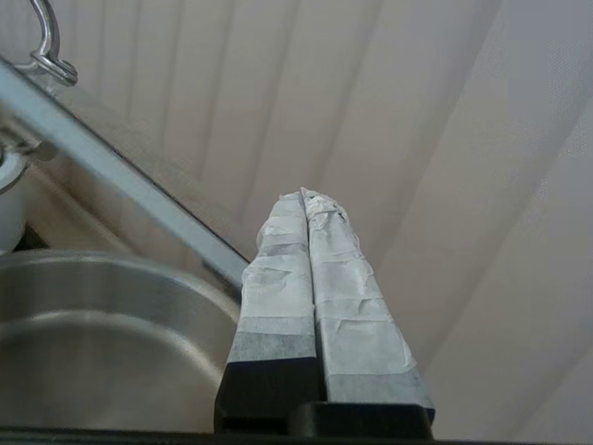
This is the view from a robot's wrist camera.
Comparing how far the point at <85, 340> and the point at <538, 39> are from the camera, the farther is the point at <85, 340>.
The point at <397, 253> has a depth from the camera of 324 mm.
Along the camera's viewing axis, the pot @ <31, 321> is 376 mm out.
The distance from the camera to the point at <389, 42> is 288 mm.
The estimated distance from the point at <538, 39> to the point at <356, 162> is 141 mm.
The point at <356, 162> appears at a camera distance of 326 mm.
